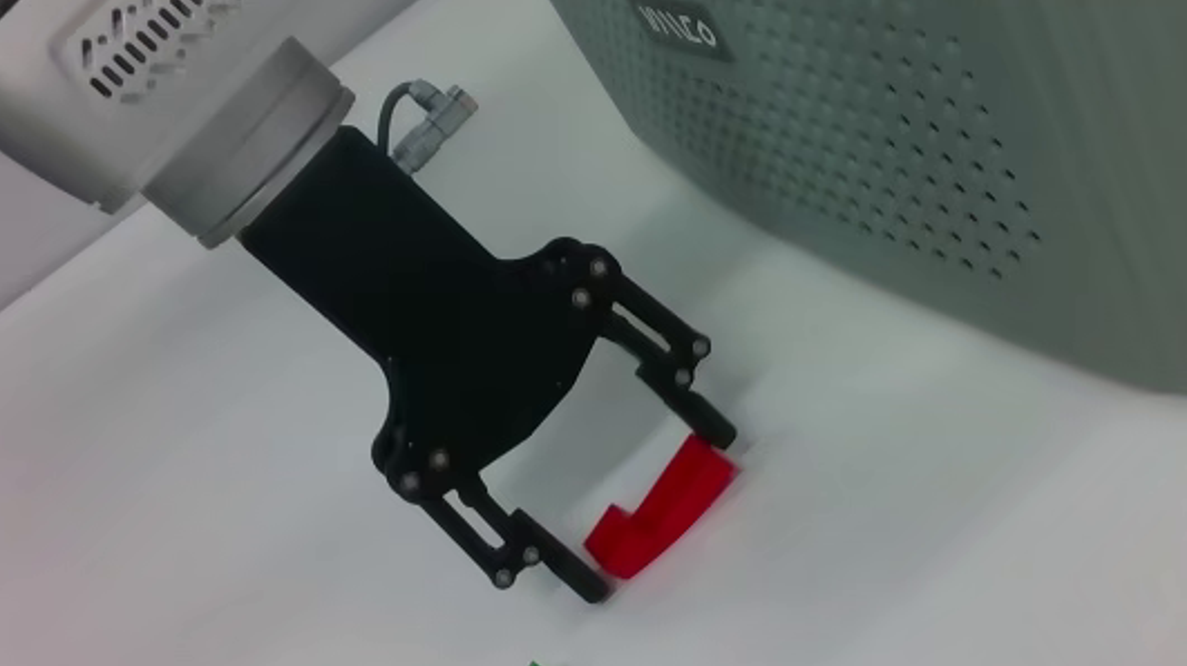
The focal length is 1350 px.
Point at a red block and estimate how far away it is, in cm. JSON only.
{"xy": [665, 508], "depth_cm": 40.9}
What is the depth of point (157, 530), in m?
0.556
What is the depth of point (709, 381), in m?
0.456
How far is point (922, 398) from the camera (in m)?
0.404
